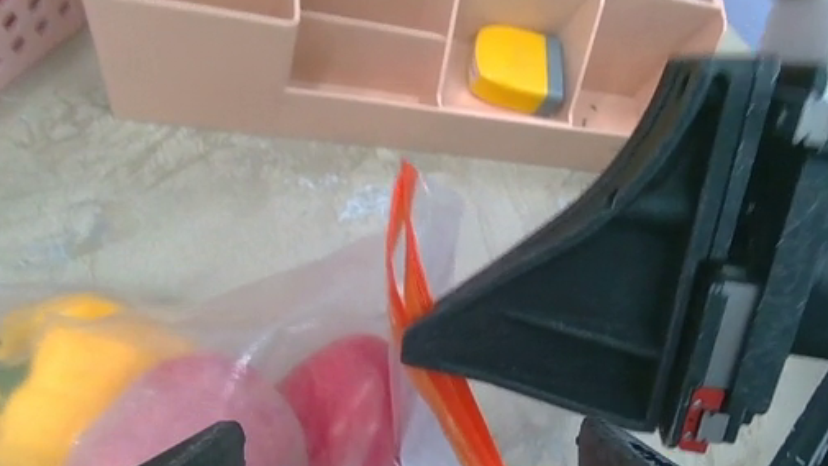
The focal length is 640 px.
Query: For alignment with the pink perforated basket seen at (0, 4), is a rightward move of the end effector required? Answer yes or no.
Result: No.
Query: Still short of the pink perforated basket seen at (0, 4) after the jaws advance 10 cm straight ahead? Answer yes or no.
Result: Yes.
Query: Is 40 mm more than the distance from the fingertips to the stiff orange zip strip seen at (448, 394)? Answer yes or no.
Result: No.
